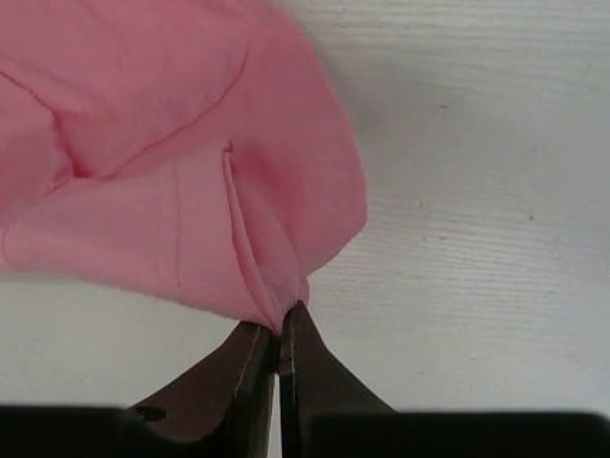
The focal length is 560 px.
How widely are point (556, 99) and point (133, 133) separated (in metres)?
0.210

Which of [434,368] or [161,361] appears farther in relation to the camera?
[161,361]

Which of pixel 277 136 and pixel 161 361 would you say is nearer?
pixel 277 136

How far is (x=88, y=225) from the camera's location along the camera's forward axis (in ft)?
1.013

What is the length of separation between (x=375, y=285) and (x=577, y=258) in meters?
0.100

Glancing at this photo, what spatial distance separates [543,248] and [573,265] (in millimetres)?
18

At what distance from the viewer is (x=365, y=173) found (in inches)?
10.96

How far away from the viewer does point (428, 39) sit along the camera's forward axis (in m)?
0.257

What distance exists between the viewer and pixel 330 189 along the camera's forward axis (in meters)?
0.284

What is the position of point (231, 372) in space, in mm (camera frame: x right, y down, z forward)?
(-13, 25, 95)

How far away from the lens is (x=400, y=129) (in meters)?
0.270

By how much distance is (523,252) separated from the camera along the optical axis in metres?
0.278

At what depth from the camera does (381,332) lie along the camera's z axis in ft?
0.988

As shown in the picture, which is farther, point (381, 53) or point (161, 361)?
point (161, 361)

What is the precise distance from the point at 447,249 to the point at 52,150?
0.218 meters

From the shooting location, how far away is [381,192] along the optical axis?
0.280 m

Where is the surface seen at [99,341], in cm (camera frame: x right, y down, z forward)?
(-12.2, 6.7, 32.9)

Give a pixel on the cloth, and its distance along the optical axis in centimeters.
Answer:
(62,142), 30.8 centimeters
